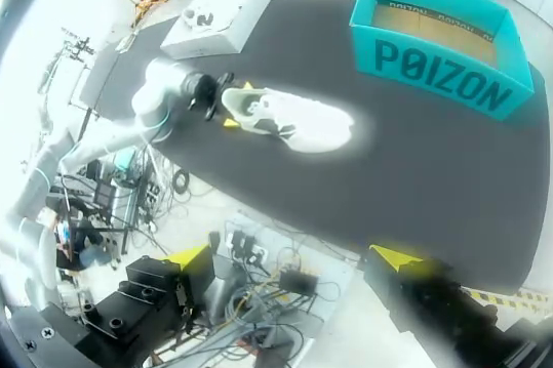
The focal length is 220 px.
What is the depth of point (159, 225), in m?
1.612
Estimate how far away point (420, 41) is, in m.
0.284
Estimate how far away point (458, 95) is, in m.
0.359
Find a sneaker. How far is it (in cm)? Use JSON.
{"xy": [312, 126], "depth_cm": 42.0}
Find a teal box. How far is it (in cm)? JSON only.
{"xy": [409, 59], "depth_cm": 34.5}
